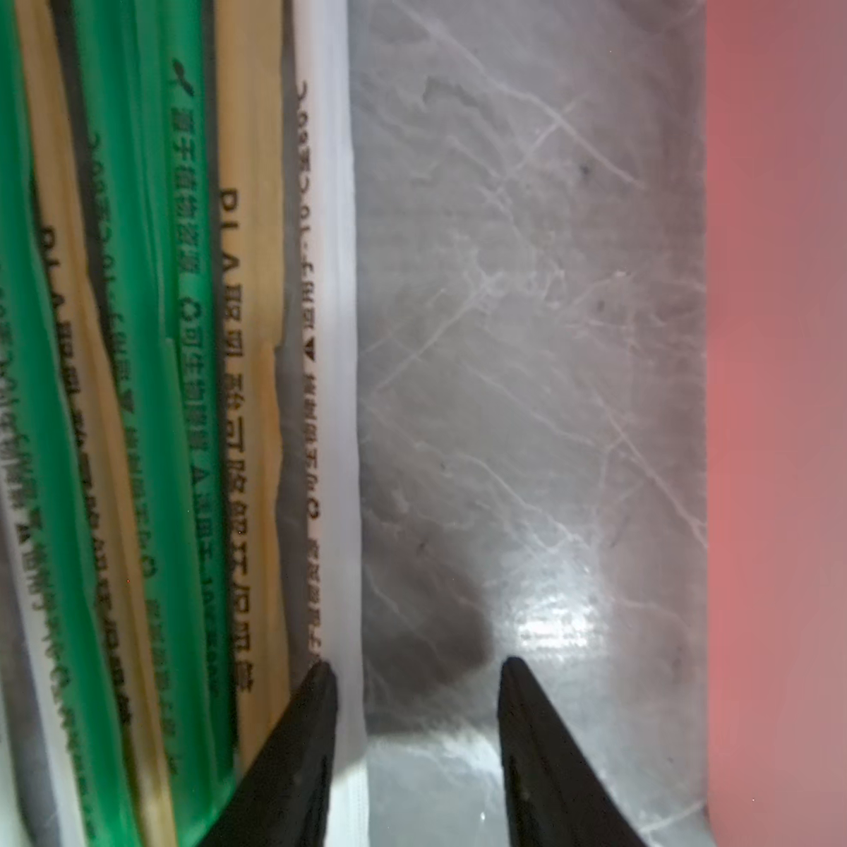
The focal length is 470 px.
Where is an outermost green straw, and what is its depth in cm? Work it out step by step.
Location: (142, 333)
Edges: (125, 424), (182, 418)
Size in the image = sqrt((182 - 125)^2 + (424 - 418)^2) = 57 px
Real size: about 1.0 cm
Depth = focal length * real size / size in the image = 470 * 1.0 / 57 = 8.2 cm
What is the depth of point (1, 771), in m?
0.091
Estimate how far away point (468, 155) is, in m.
0.092
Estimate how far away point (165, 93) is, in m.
0.084
